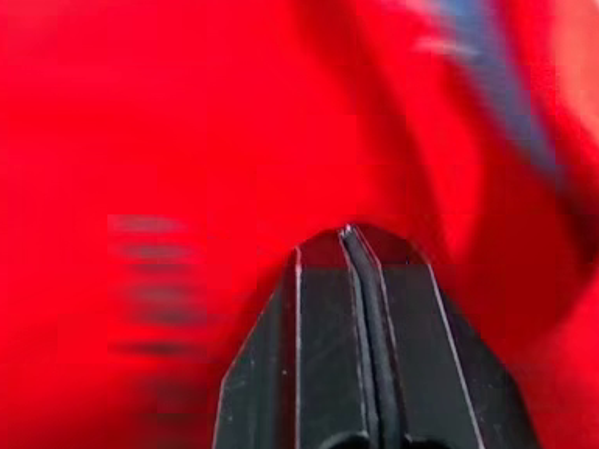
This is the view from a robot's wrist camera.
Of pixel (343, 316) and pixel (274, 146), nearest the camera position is pixel (343, 316).
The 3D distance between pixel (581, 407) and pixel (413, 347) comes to 2.0 cm.
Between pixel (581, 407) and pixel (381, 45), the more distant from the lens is pixel (381, 45).
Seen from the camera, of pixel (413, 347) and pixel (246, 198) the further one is pixel (246, 198).
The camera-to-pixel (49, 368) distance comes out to 8.5 cm.
